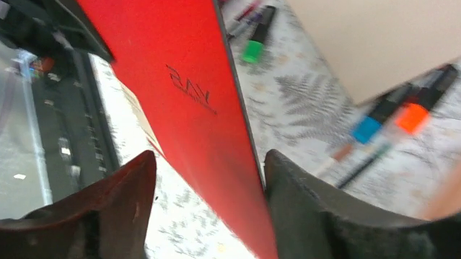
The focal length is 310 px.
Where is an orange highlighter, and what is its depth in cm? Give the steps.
Location: (413, 117)
Edges: (403, 130), (453, 65)
Apparent size = sqrt((453 - 403)^2 + (130 - 65)^2) = 82 px
Actual size ≈ 10.9 cm
Distance from the camera = focal length * actual size / apparent size = 310 * 10.9 / 82 = 41.2 cm
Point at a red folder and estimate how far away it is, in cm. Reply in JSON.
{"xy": [162, 73], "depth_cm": 18.3}
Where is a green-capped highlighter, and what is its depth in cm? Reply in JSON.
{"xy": [252, 53], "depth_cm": 50.7}
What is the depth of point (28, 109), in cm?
65.3
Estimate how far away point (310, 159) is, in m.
0.442
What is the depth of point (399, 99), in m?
0.417
